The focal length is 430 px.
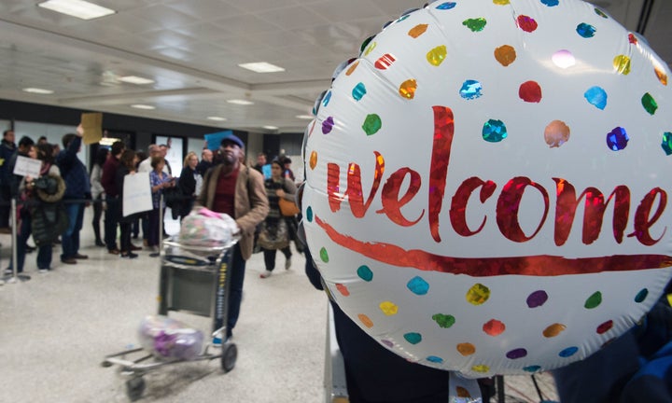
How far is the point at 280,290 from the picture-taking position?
4355 mm

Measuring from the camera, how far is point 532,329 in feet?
2.20

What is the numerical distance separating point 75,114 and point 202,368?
14412mm

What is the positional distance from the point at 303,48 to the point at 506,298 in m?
6.70

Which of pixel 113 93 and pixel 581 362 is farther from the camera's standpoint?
pixel 113 93

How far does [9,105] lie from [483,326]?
15676 millimetres

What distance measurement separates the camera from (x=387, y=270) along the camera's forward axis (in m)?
0.66

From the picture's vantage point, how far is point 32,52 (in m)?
7.50

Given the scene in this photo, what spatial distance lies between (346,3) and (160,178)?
3413 mm

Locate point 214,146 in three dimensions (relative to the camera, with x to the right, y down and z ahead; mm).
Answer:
(-815, -365, 2855)

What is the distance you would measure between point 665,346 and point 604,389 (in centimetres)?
14

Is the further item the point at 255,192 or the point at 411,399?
the point at 255,192

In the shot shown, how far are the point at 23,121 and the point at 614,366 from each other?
1590 centimetres

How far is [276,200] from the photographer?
15.9 feet

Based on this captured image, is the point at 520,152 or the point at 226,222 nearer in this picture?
the point at 520,152

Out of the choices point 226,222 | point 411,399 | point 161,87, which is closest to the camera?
point 411,399

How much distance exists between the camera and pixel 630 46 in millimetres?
684

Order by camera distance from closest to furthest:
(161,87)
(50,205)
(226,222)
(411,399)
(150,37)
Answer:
(411,399), (226,222), (50,205), (150,37), (161,87)

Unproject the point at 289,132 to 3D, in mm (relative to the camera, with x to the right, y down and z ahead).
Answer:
(-2208, -3324, 20391)

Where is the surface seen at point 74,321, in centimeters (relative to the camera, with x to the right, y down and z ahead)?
(-204, 93, 332)

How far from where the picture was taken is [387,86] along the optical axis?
66 centimetres

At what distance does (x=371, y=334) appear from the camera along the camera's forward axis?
0.80m

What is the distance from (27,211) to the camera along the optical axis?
15.1 ft
